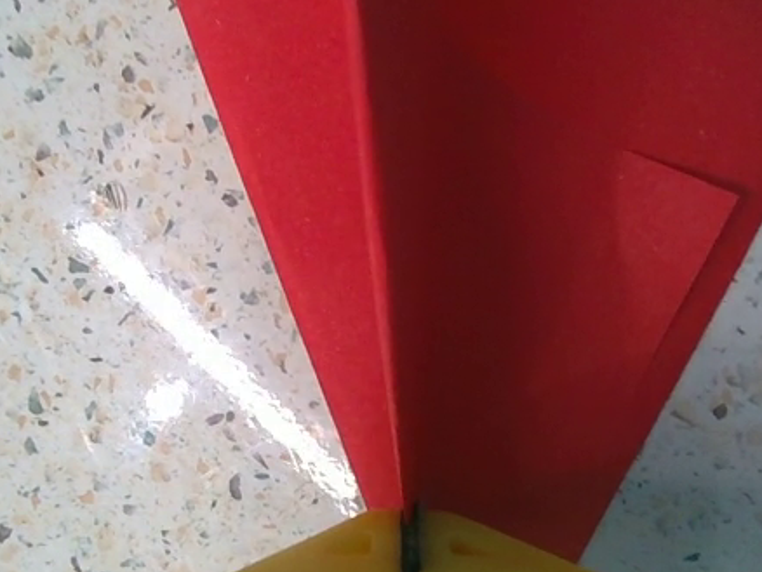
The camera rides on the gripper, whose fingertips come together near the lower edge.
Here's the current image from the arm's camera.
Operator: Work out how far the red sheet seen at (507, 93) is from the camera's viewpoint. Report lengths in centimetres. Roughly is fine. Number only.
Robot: 10
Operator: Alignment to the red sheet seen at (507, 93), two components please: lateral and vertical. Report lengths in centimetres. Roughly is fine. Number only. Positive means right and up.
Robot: [+1, +6]
